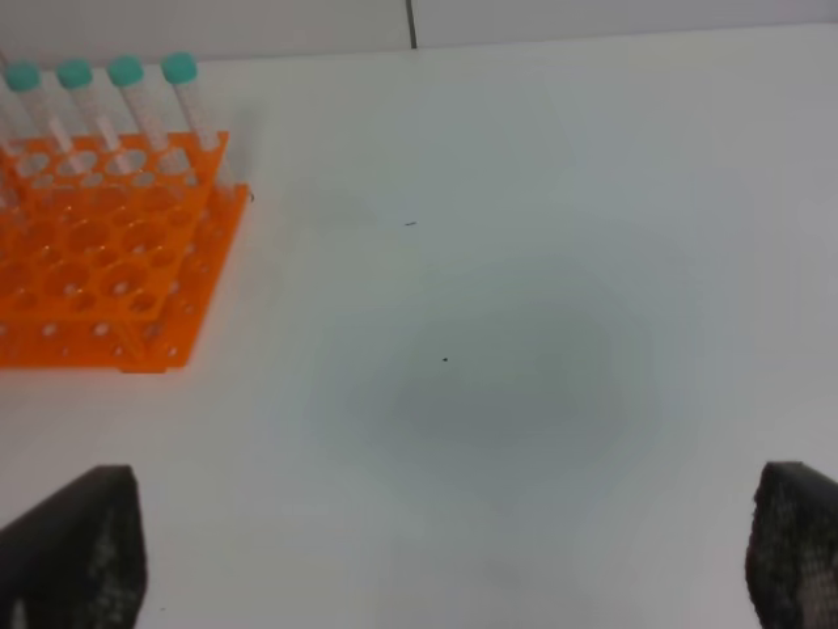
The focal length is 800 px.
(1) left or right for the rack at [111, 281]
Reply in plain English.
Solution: To bring the tool in line with the rack at [111, 281], nudge it left.
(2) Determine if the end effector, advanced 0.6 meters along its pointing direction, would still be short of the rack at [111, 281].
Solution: no
